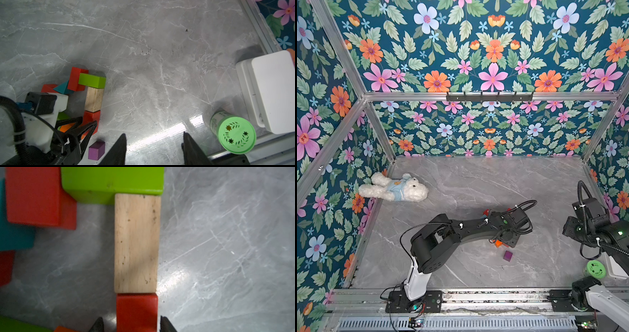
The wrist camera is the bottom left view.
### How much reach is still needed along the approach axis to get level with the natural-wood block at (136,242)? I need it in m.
0.010 m.

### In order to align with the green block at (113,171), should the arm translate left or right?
Left.

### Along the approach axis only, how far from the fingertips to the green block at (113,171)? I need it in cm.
2.2 cm.

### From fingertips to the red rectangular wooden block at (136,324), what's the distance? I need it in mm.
15 mm.

